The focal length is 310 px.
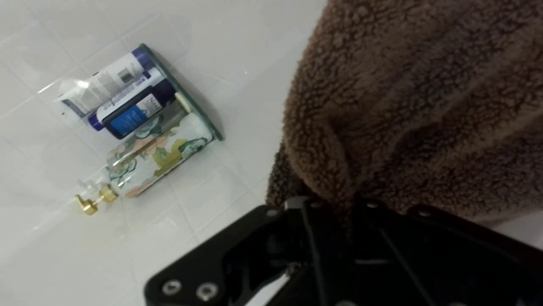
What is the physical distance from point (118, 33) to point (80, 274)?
0.50 m

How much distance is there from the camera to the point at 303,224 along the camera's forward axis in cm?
11.7

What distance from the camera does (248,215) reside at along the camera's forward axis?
0.12m

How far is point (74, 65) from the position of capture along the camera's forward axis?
671 millimetres

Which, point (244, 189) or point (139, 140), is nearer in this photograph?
point (244, 189)

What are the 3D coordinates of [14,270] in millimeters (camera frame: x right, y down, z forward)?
(-556, 251, 676)

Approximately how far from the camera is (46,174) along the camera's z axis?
28.61 inches

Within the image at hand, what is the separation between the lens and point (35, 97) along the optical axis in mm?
659

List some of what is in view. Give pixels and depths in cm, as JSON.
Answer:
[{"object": "towel", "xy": [407, 106], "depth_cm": 12.3}]

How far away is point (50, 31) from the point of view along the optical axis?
63.0 cm

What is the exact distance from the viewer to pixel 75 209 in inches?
29.64

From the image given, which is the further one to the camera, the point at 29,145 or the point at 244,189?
the point at 29,145

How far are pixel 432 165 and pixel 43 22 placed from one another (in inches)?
29.92

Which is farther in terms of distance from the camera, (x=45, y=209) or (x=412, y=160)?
(x=45, y=209)

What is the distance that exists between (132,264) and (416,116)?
0.52 m

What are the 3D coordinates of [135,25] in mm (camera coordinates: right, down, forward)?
(-305, -290, 702)

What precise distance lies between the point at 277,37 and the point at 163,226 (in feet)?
2.00

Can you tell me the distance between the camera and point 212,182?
0.59 m
